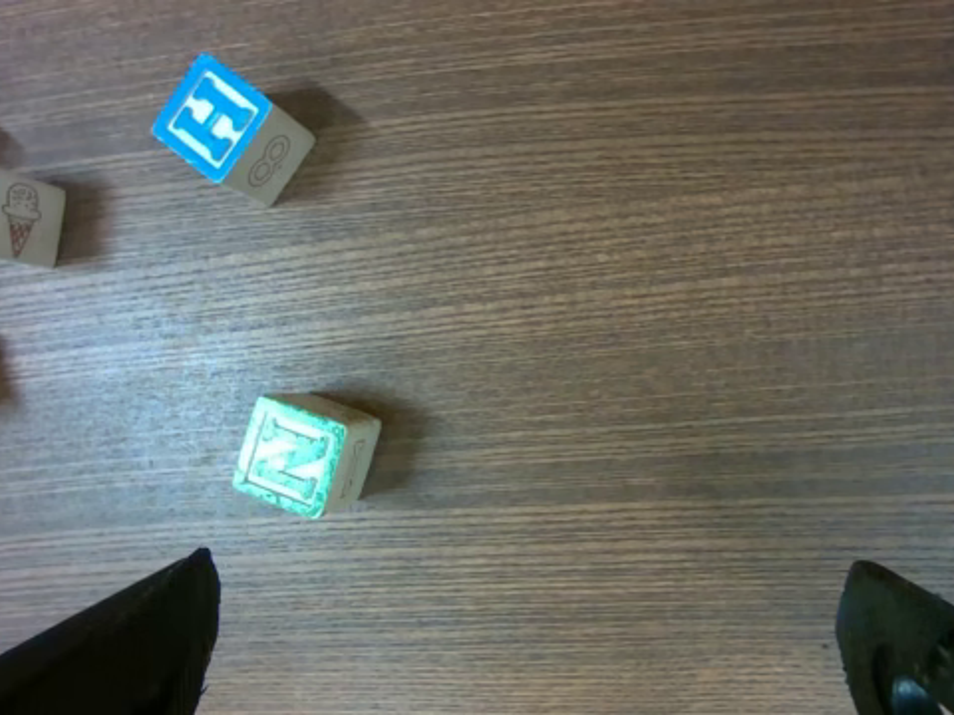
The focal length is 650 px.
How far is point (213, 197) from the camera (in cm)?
22.5
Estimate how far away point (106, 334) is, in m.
0.229
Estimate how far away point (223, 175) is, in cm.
19.2
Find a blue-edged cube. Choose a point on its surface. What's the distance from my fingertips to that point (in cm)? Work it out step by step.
Where the fingertips would meet: pixel (527, 591), depth: about 9.5 cm
Blue-edged cube: pixel (223, 126), depth: about 19.1 cm
Ahead = object depth - fingertip depth = 19.1 - 9.5 = 9.6 cm
Right of the fingertips: about -9.1 cm
Down from the fingertips: about -10.3 cm
Straight-line distance = sqrt(ahead^2 + right^2 + down^2) = sqrt(9.6^2 + (-9.1)^2 + (-10.3)^2) = 16.8 cm
